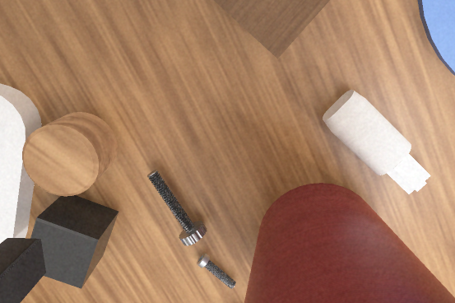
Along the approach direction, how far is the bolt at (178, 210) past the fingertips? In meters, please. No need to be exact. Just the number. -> 0.07
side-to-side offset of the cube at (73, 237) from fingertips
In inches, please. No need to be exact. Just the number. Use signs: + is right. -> -3
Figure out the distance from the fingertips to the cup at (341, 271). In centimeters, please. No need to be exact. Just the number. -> 2
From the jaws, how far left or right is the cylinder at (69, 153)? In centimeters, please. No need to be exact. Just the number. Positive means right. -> -7
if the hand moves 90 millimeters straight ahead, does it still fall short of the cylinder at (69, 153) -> No
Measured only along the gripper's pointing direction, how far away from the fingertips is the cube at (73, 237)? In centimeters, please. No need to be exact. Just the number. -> 5
